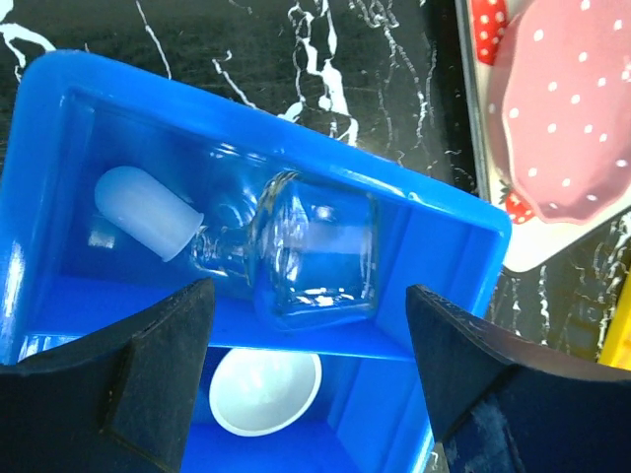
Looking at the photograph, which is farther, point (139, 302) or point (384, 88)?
point (384, 88)

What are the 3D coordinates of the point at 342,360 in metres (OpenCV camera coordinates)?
(0.017, 0.081, 0.258)

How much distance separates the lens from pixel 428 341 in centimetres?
12.1

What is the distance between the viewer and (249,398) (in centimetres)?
22.0

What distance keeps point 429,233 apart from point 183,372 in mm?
157

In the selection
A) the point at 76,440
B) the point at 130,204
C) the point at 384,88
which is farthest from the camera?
the point at 384,88

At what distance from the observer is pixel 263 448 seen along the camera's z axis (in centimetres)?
22.6

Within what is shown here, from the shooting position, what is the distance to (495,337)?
9.2 cm

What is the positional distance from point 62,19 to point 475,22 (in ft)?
0.75

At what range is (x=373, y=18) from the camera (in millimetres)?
218

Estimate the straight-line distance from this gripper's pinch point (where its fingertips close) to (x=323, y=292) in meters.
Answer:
0.02

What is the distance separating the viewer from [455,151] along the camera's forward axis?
27.0 cm

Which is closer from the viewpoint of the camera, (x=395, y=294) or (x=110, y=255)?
(x=110, y=255)

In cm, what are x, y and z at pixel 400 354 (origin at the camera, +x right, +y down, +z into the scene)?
(4.7, 6.4, 21.4)

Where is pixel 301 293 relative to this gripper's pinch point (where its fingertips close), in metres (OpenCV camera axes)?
(-0.005, 0.003, 0.016)

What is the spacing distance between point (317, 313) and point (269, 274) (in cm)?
2.9

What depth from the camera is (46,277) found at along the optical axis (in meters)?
0.15

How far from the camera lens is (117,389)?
0.07 metres

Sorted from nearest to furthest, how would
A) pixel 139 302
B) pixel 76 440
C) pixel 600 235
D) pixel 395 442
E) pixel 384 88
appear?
pixel 76 440
pixel 139 302
pixel 395 442
pixel 384 88
pixel 600 235

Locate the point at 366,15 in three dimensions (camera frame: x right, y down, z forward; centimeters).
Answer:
(2.8, -12.8, 21.6)

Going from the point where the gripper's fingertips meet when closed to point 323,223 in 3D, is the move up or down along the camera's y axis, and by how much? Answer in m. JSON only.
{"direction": "up", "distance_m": 0.026}

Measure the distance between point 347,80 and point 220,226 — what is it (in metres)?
0.11

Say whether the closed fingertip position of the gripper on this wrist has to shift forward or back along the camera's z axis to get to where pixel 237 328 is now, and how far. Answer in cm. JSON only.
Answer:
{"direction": "forward", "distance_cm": 2.5}

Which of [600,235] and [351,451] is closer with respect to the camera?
[351,451]

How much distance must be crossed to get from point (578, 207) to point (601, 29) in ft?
0.44

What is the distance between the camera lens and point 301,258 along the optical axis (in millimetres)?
161

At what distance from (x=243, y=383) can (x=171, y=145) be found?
134 millimetres
